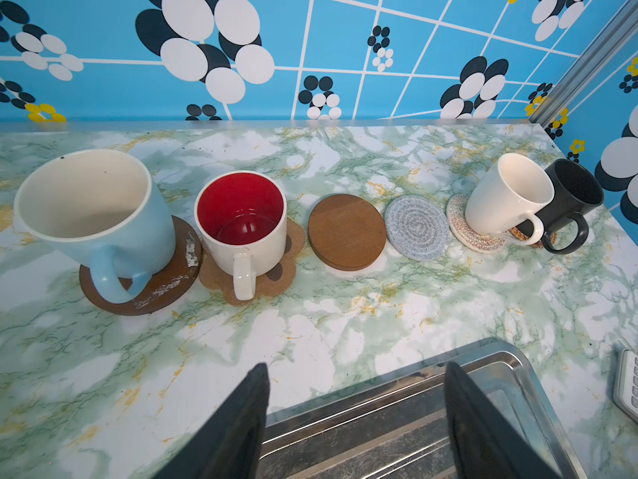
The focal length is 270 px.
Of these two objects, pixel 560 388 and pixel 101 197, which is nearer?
pixel 101 197

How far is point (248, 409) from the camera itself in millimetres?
83

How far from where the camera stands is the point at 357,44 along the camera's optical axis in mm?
411

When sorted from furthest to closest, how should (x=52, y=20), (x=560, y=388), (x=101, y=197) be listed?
1. (x=52, y=20)
2. (x=560, y=388)
3. (x=101, y=197)

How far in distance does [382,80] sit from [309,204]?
0.887ft

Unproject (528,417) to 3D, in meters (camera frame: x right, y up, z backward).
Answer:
(0.242, -0.192, -0.291)

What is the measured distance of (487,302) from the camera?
35.4 cm

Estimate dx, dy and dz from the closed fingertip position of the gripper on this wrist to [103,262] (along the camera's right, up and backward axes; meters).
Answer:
(-0.169, 0.030, -0.123)

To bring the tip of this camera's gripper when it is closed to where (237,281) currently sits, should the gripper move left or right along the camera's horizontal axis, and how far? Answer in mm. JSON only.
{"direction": "left", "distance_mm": 86}

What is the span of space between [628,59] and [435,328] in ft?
2.160

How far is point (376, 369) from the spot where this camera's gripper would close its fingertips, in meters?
0.234

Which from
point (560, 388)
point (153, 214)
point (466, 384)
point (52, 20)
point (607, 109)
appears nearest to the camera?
point (466, 384)

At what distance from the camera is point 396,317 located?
0.332m

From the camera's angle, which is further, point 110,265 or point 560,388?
point 560,388

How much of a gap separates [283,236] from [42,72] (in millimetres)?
382

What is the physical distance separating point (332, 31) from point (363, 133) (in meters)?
0.155

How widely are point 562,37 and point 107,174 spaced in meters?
0.773

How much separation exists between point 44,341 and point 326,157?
380mm

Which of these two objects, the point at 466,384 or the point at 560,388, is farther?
the point at 560,388

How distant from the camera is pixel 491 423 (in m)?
0.065

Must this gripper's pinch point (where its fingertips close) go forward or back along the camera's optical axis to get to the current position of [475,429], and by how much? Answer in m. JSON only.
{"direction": "back", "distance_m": 0.028}

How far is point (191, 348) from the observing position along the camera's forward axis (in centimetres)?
30.3

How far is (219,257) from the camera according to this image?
0.282m

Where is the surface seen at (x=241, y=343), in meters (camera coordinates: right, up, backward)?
(-0.081, -0.104, -0.308)

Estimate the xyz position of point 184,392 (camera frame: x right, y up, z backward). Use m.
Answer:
(-0.127, -0.137, -0.285)

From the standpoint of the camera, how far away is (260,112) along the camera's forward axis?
0.482 m

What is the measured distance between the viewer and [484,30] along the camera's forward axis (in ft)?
1.394
